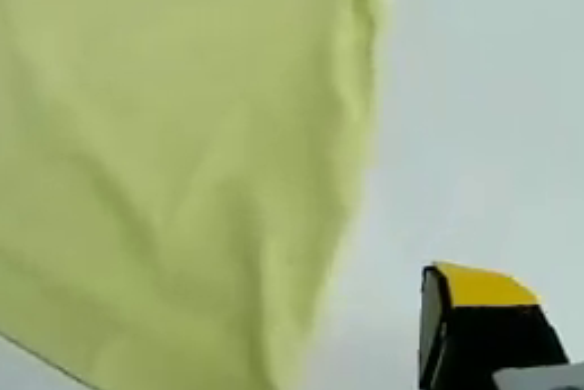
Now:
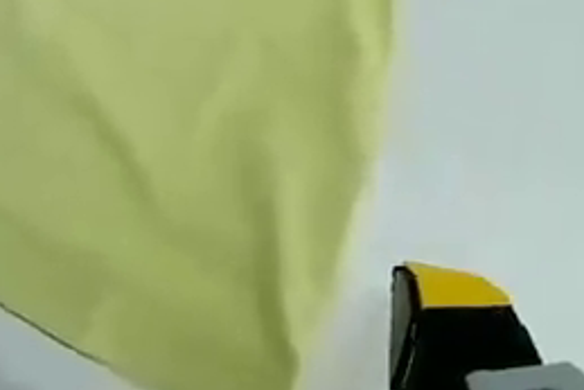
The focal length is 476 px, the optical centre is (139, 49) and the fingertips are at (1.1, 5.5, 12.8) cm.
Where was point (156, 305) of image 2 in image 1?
[155, 344]
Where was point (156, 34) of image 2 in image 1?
[156, 100]
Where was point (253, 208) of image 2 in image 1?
[241, 259]
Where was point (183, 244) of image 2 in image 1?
[178, 291]
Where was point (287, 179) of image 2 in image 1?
[272, 231]
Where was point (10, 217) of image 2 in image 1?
[25, 267]
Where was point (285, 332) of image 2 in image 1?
[267, 369]
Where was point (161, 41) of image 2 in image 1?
[160, 107]
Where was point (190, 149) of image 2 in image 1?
[185, 207]
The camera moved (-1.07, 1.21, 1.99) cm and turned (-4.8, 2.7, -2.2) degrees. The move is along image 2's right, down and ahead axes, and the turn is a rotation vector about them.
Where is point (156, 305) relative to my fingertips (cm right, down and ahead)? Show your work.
In image 1: (155, 344)
Lens distortion: significant, but it mostly cancels in the depth
Corrected for the turn = (155, 344) rotated by (4.8, -2.7, 2.2) degrees = (122, 291)
Shift in x = 122 - 156 = -34 px
Pixels from centre = 122 - 139 = -17 px
Depth = (focal length · move right - pixels from centre · move ahead) / shift = (476 · (-1.07) - (-17) · 1.99) / (-34) = (-509.32 - (-33.83)) / (-34) = -475.49 / (-34) = 14.0 cm
Right of the camera ≈ 0.6 cm
Down from the camera ≈ 8.4 cm
Offset = (right, down, depth) - fingertips = (0.6, 8.4, 14.0) - (1.1, 5.5, 12.8) = (-0.5, 2.9, 1.2) cm
Between the fingers? no
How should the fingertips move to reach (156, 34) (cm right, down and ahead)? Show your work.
In image 1: (156, 100)
Lens distortion: small
Corrected for the turn = (156, 100) rotated by (4.8, -2.7, 2.2) degrees = (132, 60)
Shift in y = 60 - 34 = 26 px
Pixels from centre = 60 - 49 = 11 px
Depth = (focal length · move down - pixels from centre · move ahead) / shift = (476 · 1.21 - 11 · 1.99) / 26 = (575.96 - 21.89) / 26 = 554.07 / 26 = 21.3 cm
Right of the camera = (x - centre x) · depth / focal length = (156 - 139) · 21.3 / 476 = 0.8 cm
Down from the camera = (y - centre y) · depth / focal length = (34 - 49) · 21.3 / 476 = -0.7 cm
Offset = (right, down, depth) - fingertips = (0.8, -0.7, 21.3) - (1.1, 5.5, 12.8) = (-0.3, -6.2, 8.5) cm
Between the fingers? no
